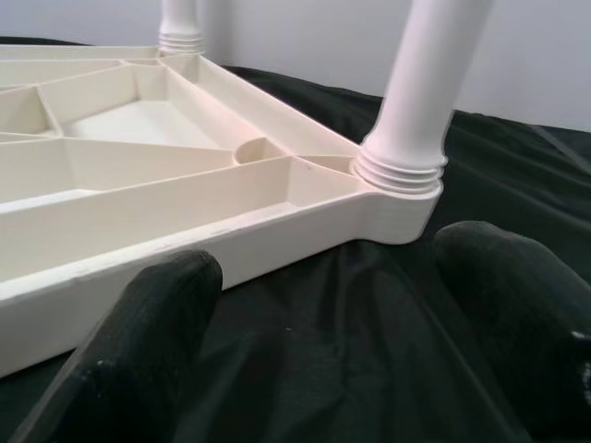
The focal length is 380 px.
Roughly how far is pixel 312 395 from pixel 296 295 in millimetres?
54

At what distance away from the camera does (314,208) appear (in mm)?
187

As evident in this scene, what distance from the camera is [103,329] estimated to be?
2.45 inches

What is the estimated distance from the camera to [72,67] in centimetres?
32.4

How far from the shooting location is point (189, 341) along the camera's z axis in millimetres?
77

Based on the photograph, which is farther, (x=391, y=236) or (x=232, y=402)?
(x=391, y=236)

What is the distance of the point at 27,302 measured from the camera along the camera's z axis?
0.122 metres

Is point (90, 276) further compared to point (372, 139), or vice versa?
point (372, 139)

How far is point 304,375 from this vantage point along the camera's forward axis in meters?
0.149

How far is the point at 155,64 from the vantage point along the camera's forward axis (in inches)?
15.30

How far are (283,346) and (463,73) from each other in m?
0.159

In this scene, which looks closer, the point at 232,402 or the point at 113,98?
the point at 232,402

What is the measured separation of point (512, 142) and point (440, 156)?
211mm

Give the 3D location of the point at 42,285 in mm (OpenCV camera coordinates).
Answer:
(-85, 23, 123)

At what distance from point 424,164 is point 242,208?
0.110 m

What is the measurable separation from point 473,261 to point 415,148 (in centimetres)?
13.8

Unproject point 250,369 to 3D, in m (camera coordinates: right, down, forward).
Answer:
(-0.019, 0.060, 0.147)

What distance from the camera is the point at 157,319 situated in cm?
6.6

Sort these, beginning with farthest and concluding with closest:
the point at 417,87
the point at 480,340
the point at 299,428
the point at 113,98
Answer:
the point at 113,98
the point at 417,87
the point at 299,428
the point at 480,340

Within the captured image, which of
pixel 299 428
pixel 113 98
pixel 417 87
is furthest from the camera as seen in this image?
pixel 113 98

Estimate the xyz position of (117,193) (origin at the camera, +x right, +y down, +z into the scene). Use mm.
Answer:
(-86, -11, 177)

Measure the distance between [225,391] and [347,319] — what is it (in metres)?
0.066

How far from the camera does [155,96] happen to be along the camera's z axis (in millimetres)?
373
